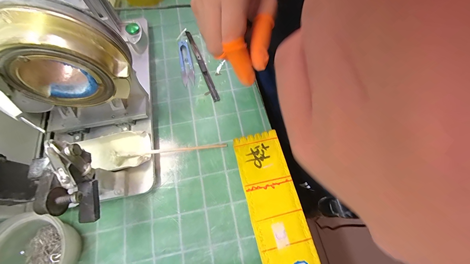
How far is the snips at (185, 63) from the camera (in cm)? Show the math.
Opposite edges: (180, 40), (187, 86)
Physical size across the view ~ 8.9 cm
Apparent size = sqrt((187 - 180)**2 + (86 - 40)**2) = 47 px
Focal length ~ 200 px
Depth = focal length * physical size / apparent size = 200 * 8.9 / 47 = 37.9 cm
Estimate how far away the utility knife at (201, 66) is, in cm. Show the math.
Opposite edges: (187, 31), (217, 101)
Physical size across the view ~ 14.6 cm
Apparent size = sqrt((217 - 187)**2 + (101 - 31)**2) = 76 px
Depth = focal length * physical size / apparent size = 200 * 14.6 / 76 = 38.4 cm
